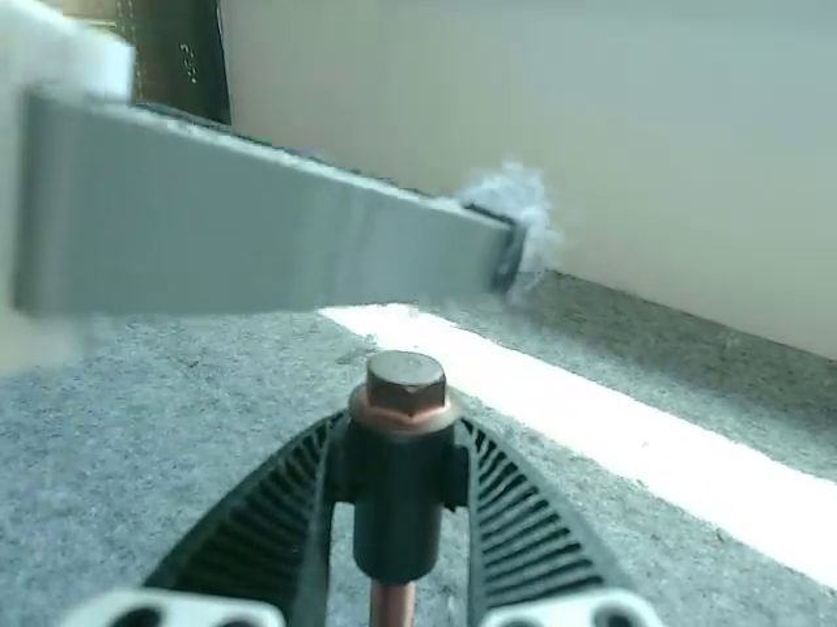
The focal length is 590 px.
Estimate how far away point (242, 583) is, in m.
0.079
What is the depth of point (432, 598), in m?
0.238
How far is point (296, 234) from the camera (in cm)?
8.3
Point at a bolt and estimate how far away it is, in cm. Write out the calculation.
Position in the image: (406, 382)
Edges: (366, 384), (445, 384)
Size in pixels = 445 − 366 = 79 px
Actual size ≈ 1.5 cm
Depth = focal length × actual size / size in pixels = 590 × 1.5 / 79 = 11.2 cm
